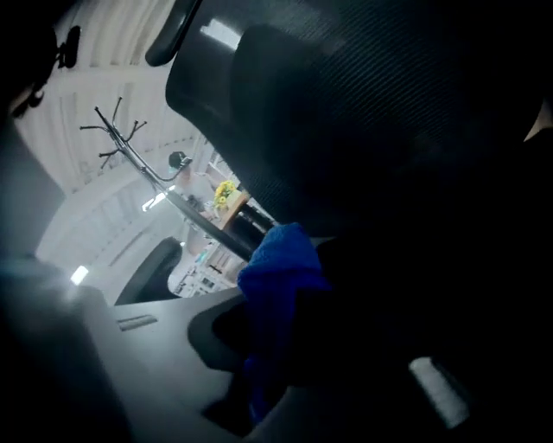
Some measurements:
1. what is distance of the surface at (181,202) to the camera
Approximately 43.0 centimeters
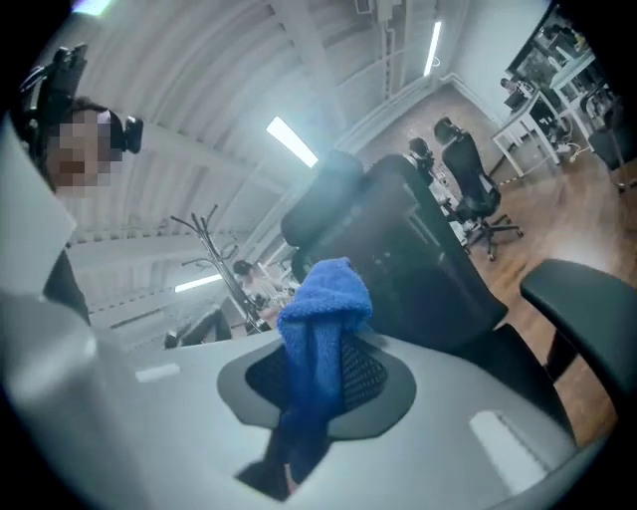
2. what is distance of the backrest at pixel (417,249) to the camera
Approximately 30.3 centimeters
